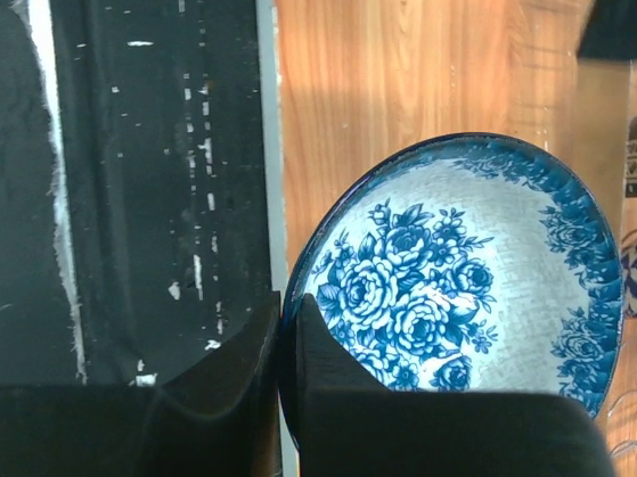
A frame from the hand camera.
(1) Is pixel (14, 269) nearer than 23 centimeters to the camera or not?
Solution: yes
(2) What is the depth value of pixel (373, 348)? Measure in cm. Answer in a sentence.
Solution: The distance from the camera to pixel (373, 348) is 18.3 centimeters.
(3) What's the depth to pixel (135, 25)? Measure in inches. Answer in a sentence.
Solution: In this image, the depth of pixel (135, 25) is roughly 7.7 inches.
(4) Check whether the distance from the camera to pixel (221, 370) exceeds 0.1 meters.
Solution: no
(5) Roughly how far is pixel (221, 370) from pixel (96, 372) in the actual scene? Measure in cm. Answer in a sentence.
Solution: The distance from pixel (221, 370) to pixel (96, 372) is 14.0 centimeters.
